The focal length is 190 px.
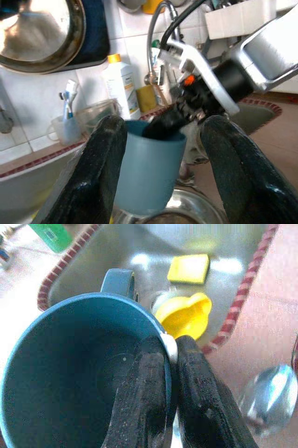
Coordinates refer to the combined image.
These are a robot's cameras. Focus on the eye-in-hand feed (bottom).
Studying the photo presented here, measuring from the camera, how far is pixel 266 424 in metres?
0.162

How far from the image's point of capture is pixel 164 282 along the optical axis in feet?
1.645

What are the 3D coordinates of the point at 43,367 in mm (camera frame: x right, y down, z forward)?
(-47, 15, 83)

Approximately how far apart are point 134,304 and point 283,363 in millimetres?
190

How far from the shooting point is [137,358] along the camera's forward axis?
2.40 inches

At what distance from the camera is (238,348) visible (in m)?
0.212

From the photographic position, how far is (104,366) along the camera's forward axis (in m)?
0.123

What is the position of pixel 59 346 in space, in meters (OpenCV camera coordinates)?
(-0.043, 0.006, 0.090)

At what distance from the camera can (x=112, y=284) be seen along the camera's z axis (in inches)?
3.37

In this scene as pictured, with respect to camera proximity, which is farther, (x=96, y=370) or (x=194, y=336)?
(x=194, y=336)

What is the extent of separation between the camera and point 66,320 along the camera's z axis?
0.266 ft

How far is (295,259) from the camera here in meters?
0.237

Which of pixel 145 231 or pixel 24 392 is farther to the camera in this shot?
pixel 145 231

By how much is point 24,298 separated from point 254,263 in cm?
45.8

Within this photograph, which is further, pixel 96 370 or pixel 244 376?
pixel 244 376

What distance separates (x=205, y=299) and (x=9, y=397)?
313 mm

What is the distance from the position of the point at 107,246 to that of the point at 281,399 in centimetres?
50.1
